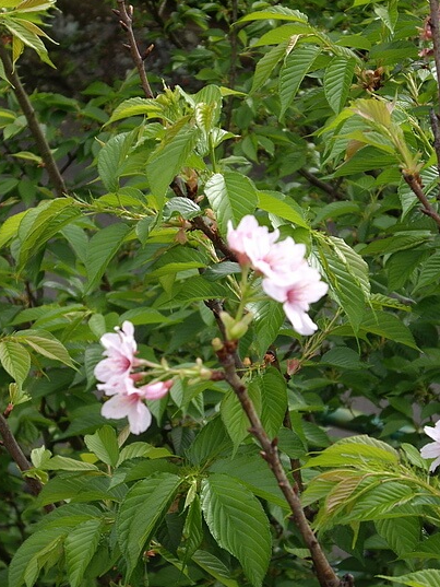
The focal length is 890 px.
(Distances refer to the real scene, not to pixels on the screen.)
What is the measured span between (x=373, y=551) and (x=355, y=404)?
1.98 m

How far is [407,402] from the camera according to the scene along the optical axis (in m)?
1.86

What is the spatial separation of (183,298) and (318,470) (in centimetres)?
53

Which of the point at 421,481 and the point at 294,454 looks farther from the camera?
the point at 294,454

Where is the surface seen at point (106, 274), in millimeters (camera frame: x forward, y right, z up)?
(2194, -281, 46)

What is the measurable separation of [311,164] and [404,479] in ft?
5.69

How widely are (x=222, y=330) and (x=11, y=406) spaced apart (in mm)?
519

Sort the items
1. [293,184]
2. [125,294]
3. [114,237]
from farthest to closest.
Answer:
[293,184]
[125,294]
[114,237]

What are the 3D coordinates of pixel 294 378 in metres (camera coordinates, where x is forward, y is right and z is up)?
(1.72, 0.14, -0.17)

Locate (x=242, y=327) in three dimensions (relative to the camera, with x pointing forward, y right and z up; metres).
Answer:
(0.67, 0.02, -0.03)

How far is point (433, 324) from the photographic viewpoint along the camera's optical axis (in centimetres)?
177

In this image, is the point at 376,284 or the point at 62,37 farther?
the point at 62,37

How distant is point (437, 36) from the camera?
1059 mm

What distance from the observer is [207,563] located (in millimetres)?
1222

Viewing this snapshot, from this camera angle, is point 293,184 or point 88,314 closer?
point 88,314

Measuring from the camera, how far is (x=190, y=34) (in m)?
3.26

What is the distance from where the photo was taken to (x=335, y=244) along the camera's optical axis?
3.44ft

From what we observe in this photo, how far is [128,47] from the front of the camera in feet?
3.85

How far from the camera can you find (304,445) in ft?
3.83

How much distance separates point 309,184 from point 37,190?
0.82 metres

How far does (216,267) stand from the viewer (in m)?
0.97

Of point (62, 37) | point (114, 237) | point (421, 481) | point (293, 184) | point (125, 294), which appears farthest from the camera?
point (62, 37)

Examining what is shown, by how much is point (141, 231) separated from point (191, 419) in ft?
2.58
